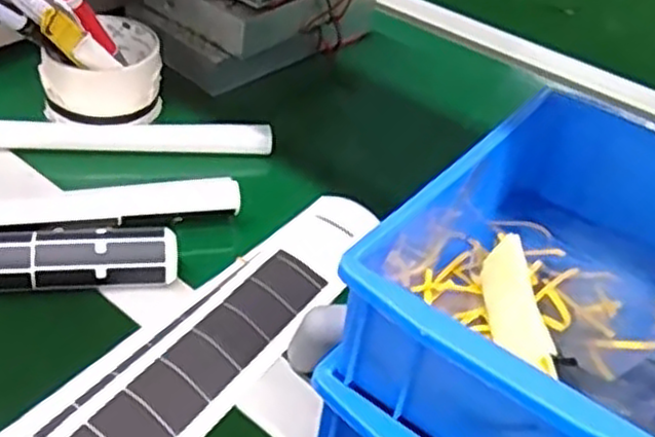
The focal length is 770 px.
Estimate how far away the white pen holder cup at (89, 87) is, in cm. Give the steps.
Endpoints: (37, 67), (163, 67)
True span ≈ 9.2 cm
Span in pixels = 163 − 37 = 126 px
Distance from the camera = focal length × true span / span in pixels = 770 × 9.2 / 126 = 56.2 cm
